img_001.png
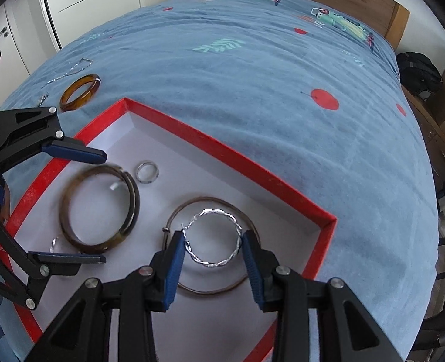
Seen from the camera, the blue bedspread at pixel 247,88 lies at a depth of 7.9 in.
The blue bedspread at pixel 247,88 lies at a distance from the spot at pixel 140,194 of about 6.5 in.
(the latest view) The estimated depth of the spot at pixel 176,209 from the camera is 5.2 in.
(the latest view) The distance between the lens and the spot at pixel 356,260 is 4.4 in.
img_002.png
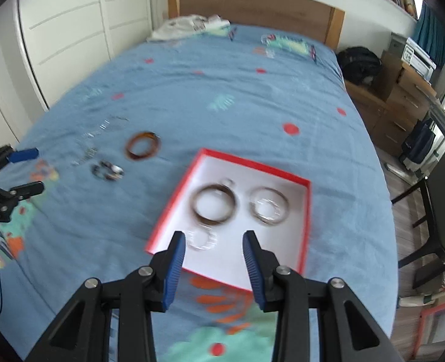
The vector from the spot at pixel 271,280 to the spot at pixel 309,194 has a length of 9.8 in.
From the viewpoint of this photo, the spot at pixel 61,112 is 19.6 in away.
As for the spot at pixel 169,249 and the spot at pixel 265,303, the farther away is the spot at pixel 169,249.
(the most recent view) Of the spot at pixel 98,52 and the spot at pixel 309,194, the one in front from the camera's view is the spot at pixel 309,194.
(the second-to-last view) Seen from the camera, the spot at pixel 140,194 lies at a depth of 5.4 in.
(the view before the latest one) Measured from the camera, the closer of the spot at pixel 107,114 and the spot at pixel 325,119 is the spot at pixel 107,114.
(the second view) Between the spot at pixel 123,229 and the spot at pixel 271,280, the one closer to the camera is the spot at pixel 271,280.
